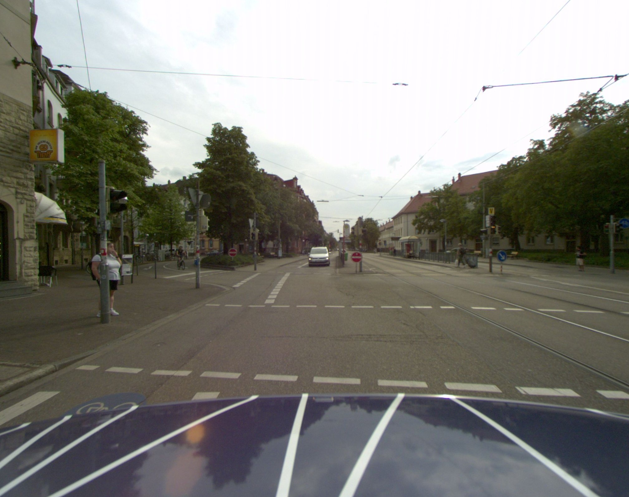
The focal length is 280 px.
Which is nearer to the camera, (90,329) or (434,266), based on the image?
(90,329)

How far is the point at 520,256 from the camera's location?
33.9 m

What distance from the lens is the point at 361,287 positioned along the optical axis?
11940 mm

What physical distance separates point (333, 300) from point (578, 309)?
20.9 feet

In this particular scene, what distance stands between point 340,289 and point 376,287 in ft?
5.22

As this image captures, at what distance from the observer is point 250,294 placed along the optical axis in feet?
34.0

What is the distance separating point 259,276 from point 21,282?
10.0 meters

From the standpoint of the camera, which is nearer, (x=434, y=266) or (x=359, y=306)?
(x=359, y=306)

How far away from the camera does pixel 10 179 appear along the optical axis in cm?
818

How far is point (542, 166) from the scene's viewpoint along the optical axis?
2316cm

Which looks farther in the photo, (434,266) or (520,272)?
(434,266)

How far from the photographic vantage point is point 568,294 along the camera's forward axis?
382 inches

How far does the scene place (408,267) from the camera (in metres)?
23.1

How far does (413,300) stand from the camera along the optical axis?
8807 mm

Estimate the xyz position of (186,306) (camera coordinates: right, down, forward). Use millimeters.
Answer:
(-3782, 1702, 8203)

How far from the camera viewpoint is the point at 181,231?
138ft

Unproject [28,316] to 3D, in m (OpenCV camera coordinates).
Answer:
(-6.71, 1.59, 6.40)

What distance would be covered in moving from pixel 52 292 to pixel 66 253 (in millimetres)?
21907

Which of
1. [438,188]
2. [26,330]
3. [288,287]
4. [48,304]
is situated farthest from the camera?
[438,188]

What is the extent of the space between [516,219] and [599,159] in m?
16.3

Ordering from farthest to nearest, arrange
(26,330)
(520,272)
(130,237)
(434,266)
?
(130,237), (434,266), (520,272), (26,330)

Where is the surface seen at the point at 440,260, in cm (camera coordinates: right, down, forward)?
(1242, 124, 2859)

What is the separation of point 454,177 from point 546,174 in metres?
53.0
